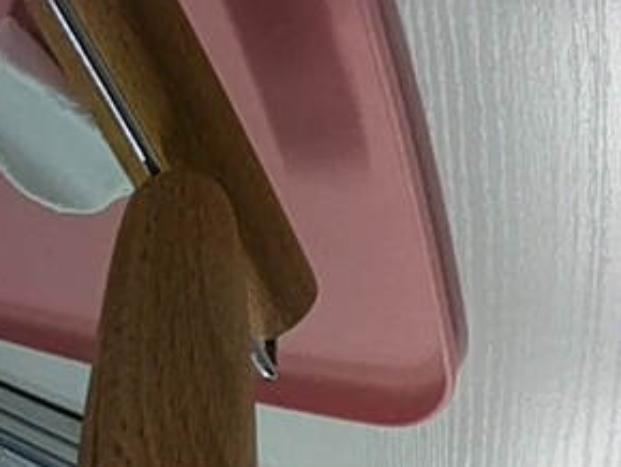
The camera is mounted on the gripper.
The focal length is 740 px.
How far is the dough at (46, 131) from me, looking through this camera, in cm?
About 25.7 centimetres.
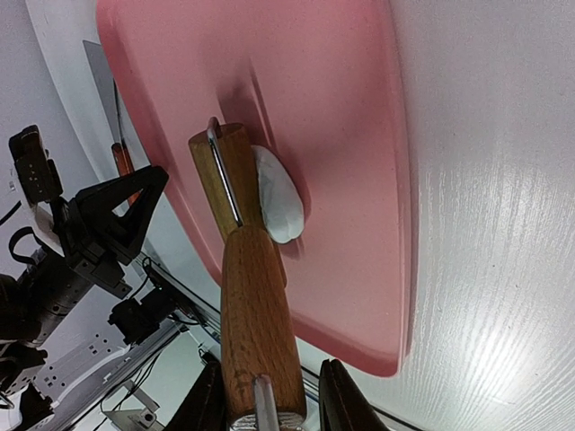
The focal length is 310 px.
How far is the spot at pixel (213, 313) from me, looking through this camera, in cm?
About 48.1 centimetres.
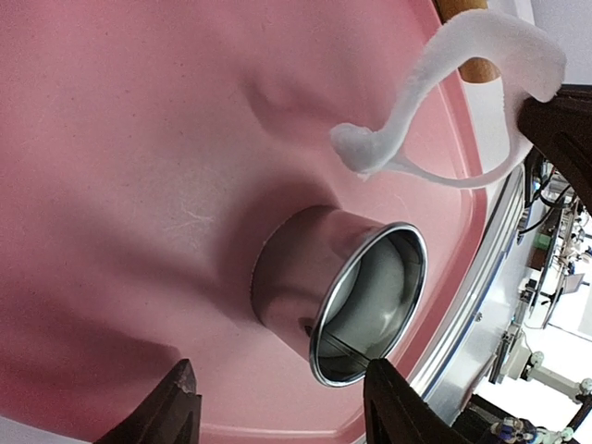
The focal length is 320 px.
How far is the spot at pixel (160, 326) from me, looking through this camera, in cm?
About 9.0 centimetres.
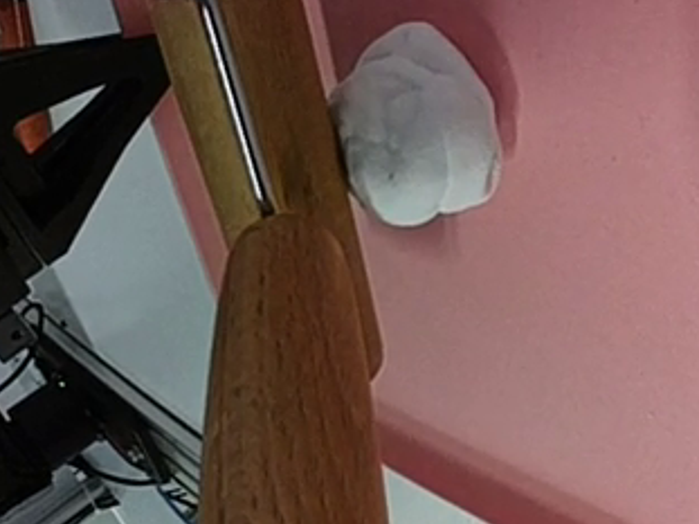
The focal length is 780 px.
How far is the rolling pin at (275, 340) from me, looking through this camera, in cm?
About 11.5 centimetres.
